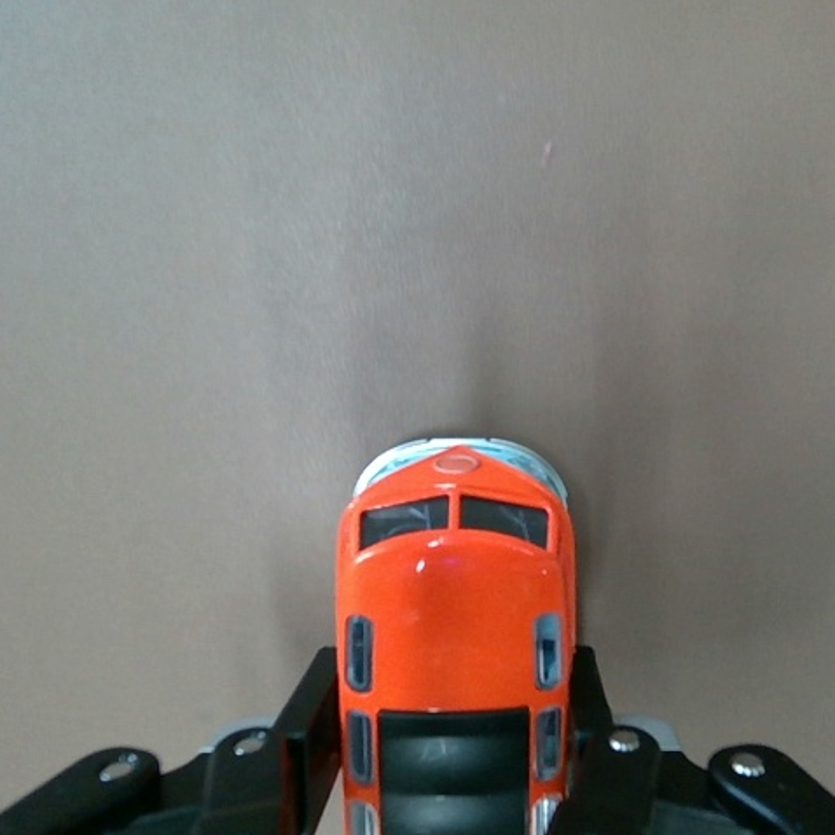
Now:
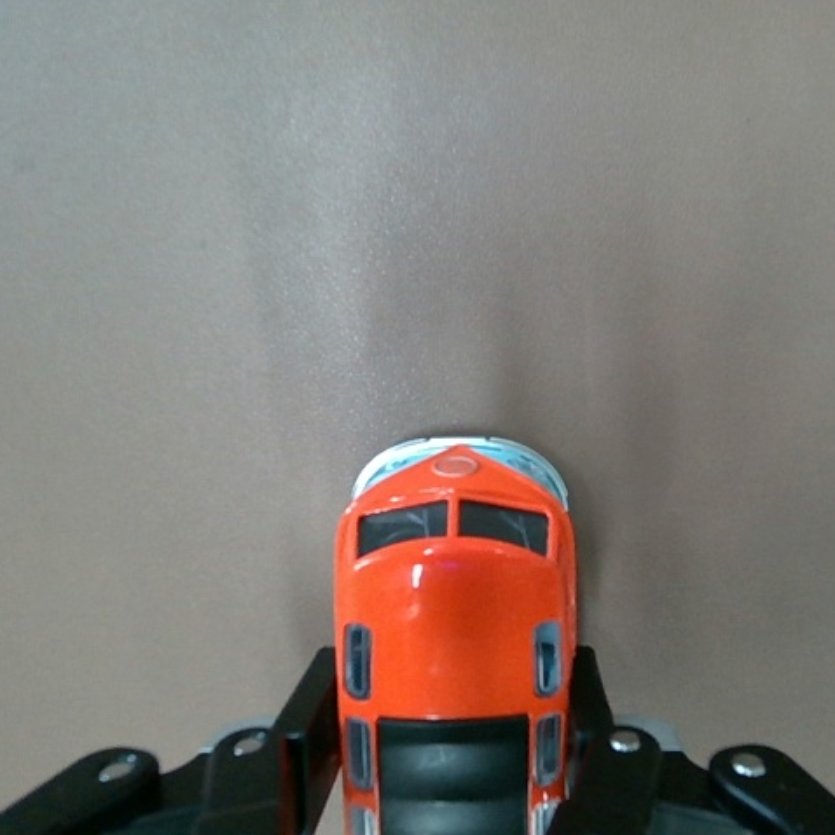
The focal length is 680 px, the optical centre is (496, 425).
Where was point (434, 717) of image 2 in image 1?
moved
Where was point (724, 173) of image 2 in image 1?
[825, 759]
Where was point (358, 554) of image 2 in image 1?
moved
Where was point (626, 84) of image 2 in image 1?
[744, 685]
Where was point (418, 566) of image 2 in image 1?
moved
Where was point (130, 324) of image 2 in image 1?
out of view
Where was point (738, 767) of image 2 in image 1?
on the gripper
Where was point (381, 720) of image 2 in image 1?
moved
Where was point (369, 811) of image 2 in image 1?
moved
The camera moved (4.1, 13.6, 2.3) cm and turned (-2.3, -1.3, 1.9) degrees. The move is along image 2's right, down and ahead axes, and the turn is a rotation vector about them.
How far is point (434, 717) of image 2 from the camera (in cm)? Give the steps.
Match in image 1: it moved, so can't triangulate
Depth by eye ≈ 11.7 cm
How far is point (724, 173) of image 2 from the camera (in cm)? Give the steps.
Match in image 1: (825, 759)
Lens distortion: small
Without the rotation = (825, 759) rotated by (2.3, 1.3, -1.9) degrees = (848, 718)
Disparity in y = 718 - 173 = 545 px
Pixels from centre = 718 - 425 = 293 px
Depth = (focal length × move down - pixels from centre × move ahead) / disparity = (680 × 13.6 - 293 × 2.3) / 545 = (9248 - 673.9) / 545 = 8574.1 / 545 = 15.7 cm
